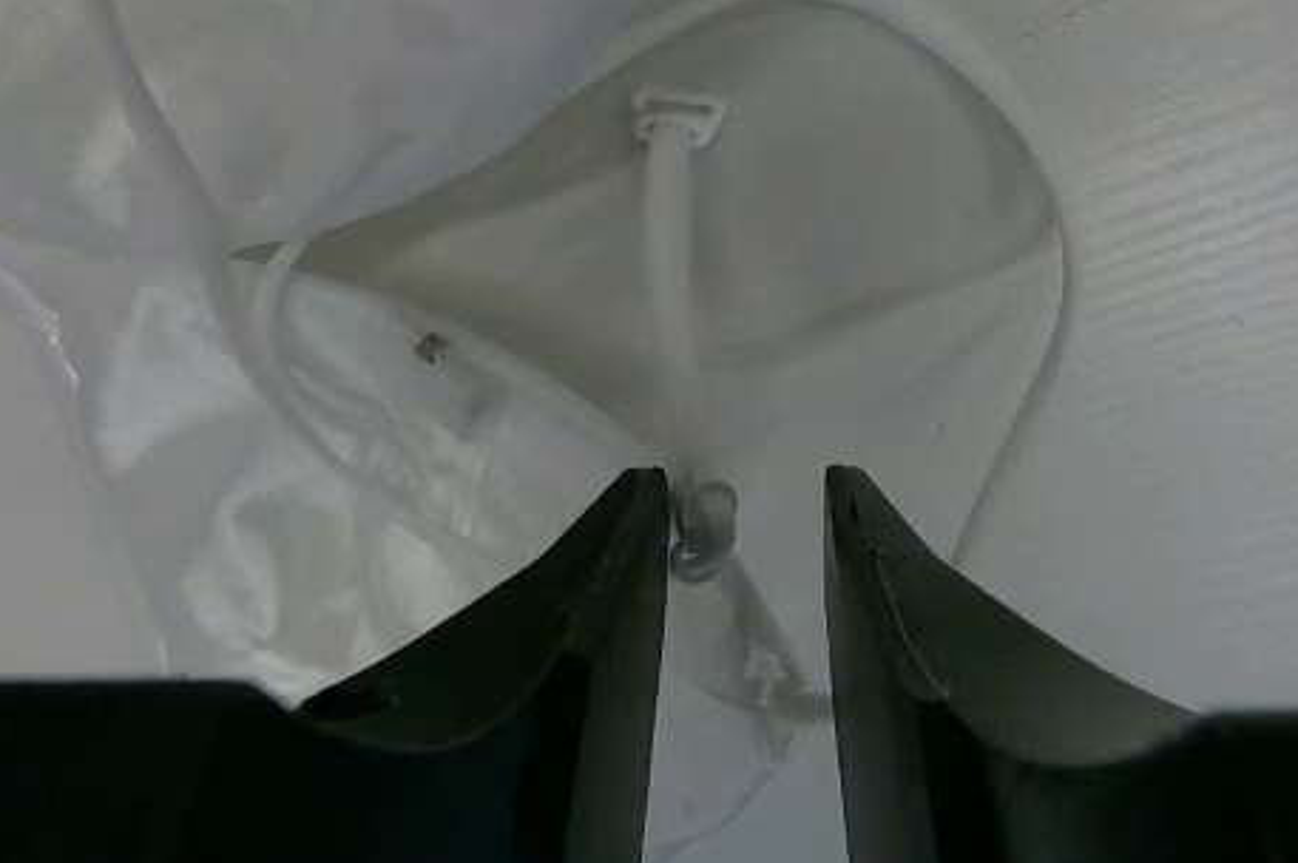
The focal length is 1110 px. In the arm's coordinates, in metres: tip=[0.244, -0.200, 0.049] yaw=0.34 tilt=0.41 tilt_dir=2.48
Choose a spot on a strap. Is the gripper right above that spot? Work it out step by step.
Strap: pixel (666, 242)
Going straight down, the gripper lands at: (794, 369)
Gap right in the image: about -0.019 m
Gap up in the image: about 0.022 m
Image right, in the arm's axes = (cos(yaw), sin(yaw)) = (cos(0.34), sin(0.34)) = (0.943, 0.333)
Image up, in the arm's axes = (-sin(yaw), cos(yaw)) = (-0.333, 0.943)
Move = gap right * image right + gap up * image up = -0.019 * (0.943, 0.333) + 0.022 * (-0.333, 0.943) = (-0.025, 0.014) m
Target = tip + move = (0.244, -0.200) + (-0.025, 0.014) = (0.219, -0.186) m
Length of the move = sqrt((-0.025)^2 + 0.014^2) = 0.029 m
Lined up (within 0.02 m)? 0.029 >= 0.02, so no
